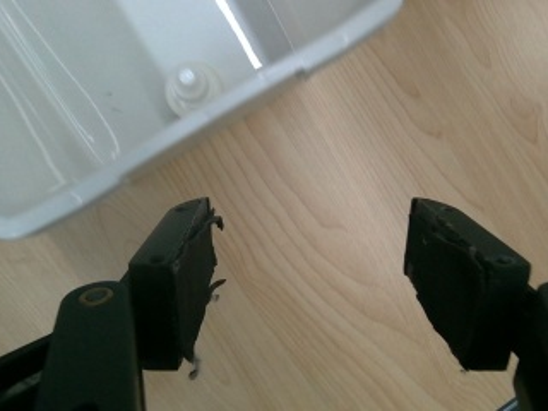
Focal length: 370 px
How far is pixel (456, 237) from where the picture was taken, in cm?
7.9 centimetres.

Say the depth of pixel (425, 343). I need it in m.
0.280 metres.

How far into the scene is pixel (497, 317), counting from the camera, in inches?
2.7 inches.

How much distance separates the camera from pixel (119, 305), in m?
0.065 metres.

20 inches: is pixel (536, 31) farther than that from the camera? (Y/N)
N.

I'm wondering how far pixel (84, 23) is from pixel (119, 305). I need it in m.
0.229 metres.

